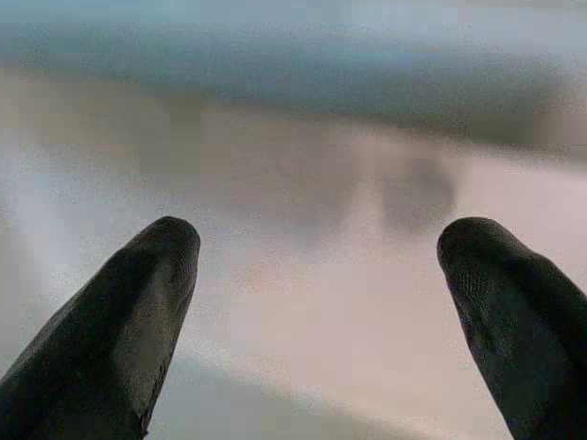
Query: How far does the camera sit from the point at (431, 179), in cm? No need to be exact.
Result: Around 12 cm.
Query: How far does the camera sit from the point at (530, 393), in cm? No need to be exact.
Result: Around 7 cm.
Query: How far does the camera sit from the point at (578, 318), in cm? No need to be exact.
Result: Around 6 cm.
